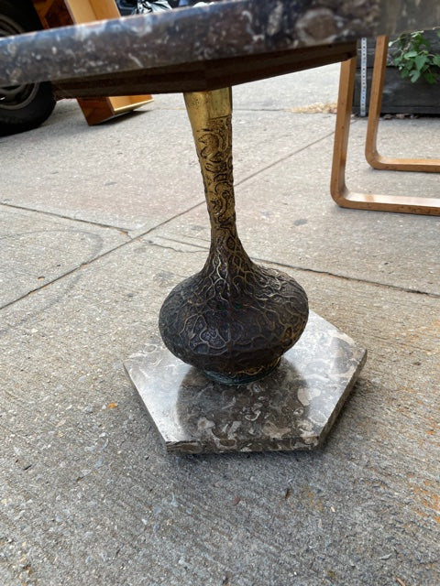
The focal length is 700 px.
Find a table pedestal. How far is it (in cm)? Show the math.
Pixel: (238, 335)
Edge pixels: (203, 93), (258, 448)
Apparent size = √((258 − 203)² + (448 − 93)²) = 359 px
Actual size ≈ 40.6 cm
Distance = focal length × actual size / apparent size = 700 × 40.6 / 359 = 79.2 cm
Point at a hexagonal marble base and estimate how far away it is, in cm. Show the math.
Pixel: (255, 402)
Edge pixels: (147, 409), (354, 382)
Apparent size = √((354 − 147)² + (409 − 382)²) = 209 px
Actual size ≈ 24.3 cm
Distance = focal length × actual size / apparent size = 700 × 24.3 / 209 = 81.4 cm
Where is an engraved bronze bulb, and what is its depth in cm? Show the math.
Pixel: (228, 281)
Edge pixels: (209, 92), (239, 380)
Apparent size = √((239 − 209)² + (380 − 92)²) = 290 px
Actual size ≈ 32.3 cm
Distance = focal length × actual size / apparent size = 700 × 32.3 / 290 = 78.0 cm
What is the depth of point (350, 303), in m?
1.02
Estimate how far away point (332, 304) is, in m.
1.02
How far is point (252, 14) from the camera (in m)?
0.52
